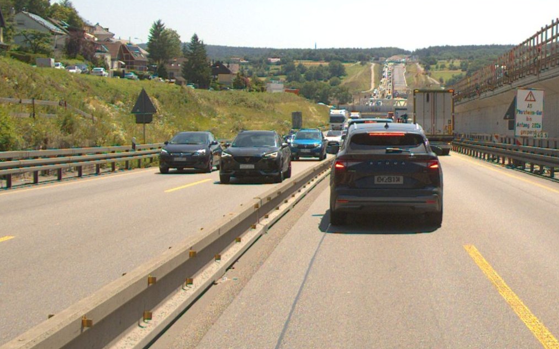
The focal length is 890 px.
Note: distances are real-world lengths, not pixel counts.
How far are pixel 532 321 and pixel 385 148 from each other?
6.44m

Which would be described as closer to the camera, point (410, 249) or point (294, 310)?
point (294, 310)

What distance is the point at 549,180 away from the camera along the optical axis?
1032 inches

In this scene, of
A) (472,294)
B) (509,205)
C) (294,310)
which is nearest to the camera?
(294,310)

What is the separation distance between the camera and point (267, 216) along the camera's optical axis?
1400 cm

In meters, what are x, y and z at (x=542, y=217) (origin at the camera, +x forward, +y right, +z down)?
(15.34, 4.61, 0.73)

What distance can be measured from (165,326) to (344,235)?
6.33m

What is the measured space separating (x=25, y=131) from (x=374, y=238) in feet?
68.0

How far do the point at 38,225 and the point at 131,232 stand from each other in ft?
6.38

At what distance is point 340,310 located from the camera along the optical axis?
7701 mm

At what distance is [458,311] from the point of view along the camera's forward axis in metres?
7.63

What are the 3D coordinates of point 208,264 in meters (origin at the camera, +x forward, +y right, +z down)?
(9.11, -0.70, 0.86)

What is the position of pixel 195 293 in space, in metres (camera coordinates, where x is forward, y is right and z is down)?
(8.10, -0.73, 1.00)

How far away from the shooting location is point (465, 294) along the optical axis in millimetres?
8327

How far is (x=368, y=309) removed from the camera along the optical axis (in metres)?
7.70

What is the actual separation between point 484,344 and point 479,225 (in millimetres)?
7809

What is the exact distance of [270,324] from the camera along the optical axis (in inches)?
282

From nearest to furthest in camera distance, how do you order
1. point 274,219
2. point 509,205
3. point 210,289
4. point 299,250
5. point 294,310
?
point 294,310, point 210,289, point 299,250, point 274,219, point 509,205

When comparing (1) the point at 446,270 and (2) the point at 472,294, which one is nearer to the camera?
(2) the point at 472,294

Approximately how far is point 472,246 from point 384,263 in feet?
6.40

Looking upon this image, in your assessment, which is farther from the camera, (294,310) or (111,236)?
(111,236)

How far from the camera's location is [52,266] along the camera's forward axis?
34.1 feet

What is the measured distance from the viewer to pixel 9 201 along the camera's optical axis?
19.8 m
